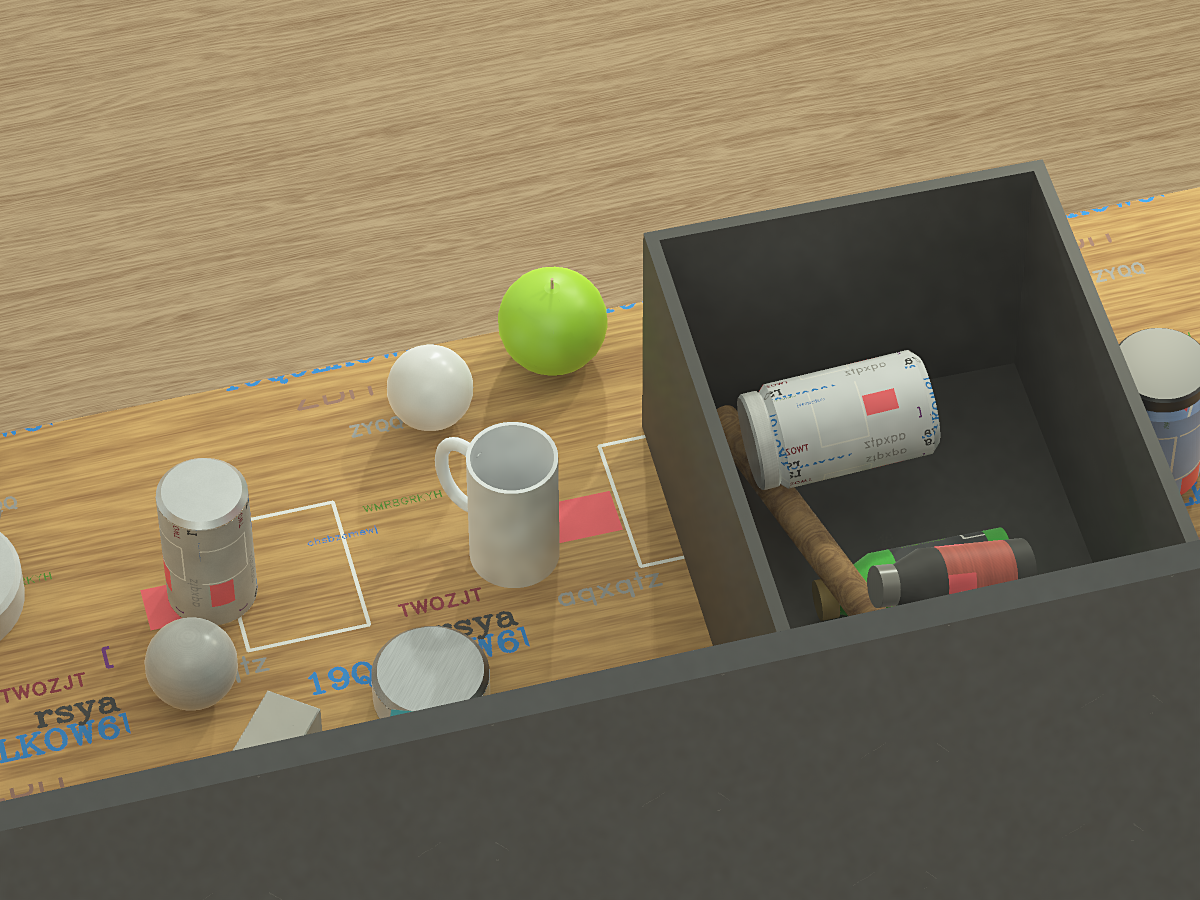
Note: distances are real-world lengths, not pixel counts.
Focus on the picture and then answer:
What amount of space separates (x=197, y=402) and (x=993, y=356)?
0.606m

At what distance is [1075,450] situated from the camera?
346.0 cm

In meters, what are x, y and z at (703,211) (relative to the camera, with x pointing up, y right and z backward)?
(0.232, 0.101, -4.584)

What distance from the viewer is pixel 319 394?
11.744 ft

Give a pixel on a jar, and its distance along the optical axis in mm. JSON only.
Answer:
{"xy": [839, 421], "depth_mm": 3393}

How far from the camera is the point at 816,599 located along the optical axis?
3.419 meters

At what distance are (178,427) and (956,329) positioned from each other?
0.592 m

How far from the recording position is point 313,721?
3.339 meters

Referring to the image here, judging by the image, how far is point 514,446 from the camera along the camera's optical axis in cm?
343.5

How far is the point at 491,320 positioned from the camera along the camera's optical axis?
449.7cm

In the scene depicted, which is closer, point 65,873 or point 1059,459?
point 65,873

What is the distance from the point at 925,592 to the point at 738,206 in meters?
1.348

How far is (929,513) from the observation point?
3501 millimetres

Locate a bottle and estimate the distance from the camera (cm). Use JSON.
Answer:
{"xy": [949, 571], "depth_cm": 328.9}

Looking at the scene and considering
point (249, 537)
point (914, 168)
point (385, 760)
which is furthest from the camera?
point (914, 168)

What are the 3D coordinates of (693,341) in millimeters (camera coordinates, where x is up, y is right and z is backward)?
(80, 69, -3480)

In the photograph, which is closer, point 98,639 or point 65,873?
point 65,873

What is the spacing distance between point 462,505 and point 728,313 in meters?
0.242

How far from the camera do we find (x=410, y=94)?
4684 mm
